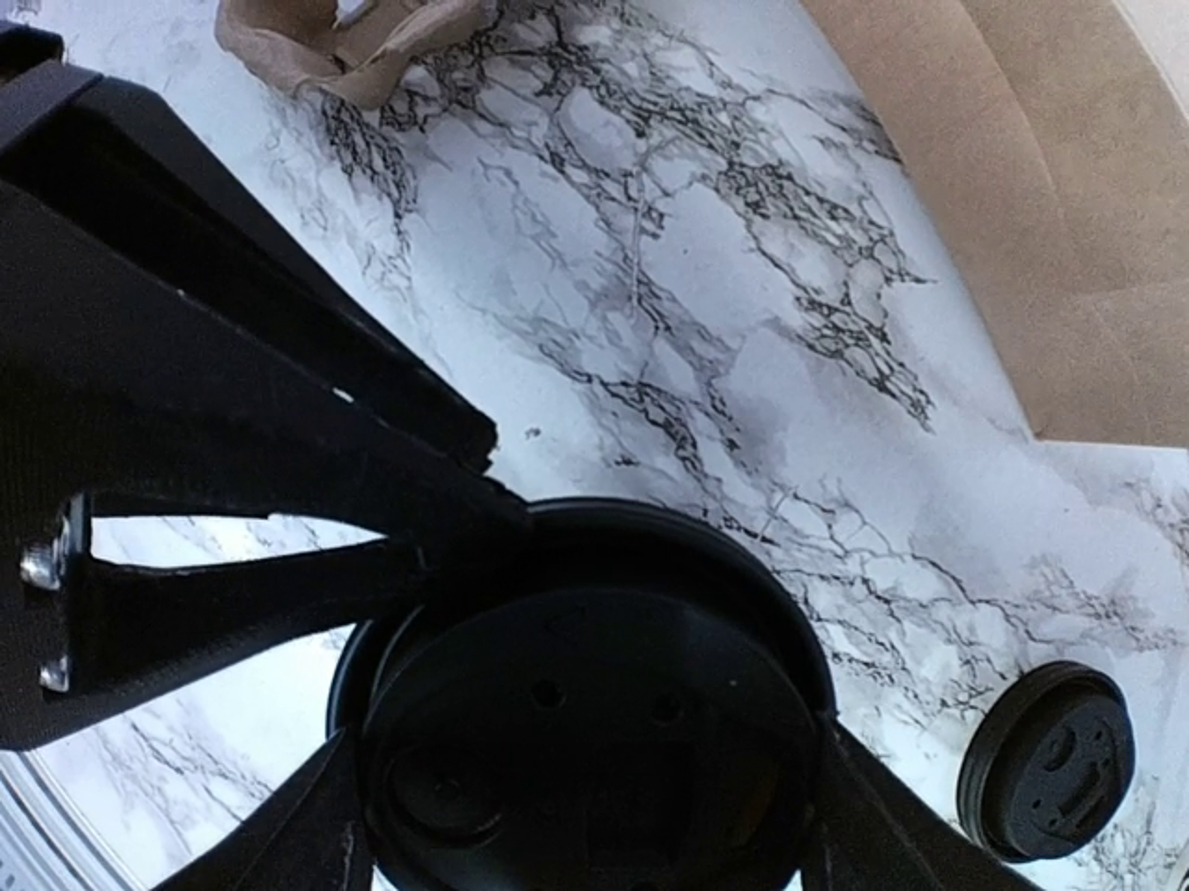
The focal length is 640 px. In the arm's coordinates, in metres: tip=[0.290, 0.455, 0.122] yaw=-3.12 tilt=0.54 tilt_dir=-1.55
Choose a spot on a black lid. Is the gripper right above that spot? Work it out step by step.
Black lid: pixel (1050, 756)
Going straight down, the gripper lands at: (586, 764)
Offset right in the picture ≈ 0.181 m
Offset up in the picture ≈ -0.066 m
Picture right, in the arm's axes = (cos(yaw), sin(yaw)) = (cos(-3.12), sin(-3.12)) = (-1.000, -0.022)
Picture up, in the arm's axes = (-sin(yaw), cos(yaw)) = (0.022, -1.000)
Move = offset right × picture right + offset up × picture up = 0.181 × (-1.000, -0.022) + (-0.066) × (0.022, -1.000) = (-0.182, 0.062) m
Goal = tip + move = (0.290, 0.455) + (-0.182, 0.062) = (0.108, 0.517) m
Distance to move = √((-0.182)² + 0.062²) = 0.192 m
Lined up (within 0.02 m)? 0.192 ≥ 0.02, so no
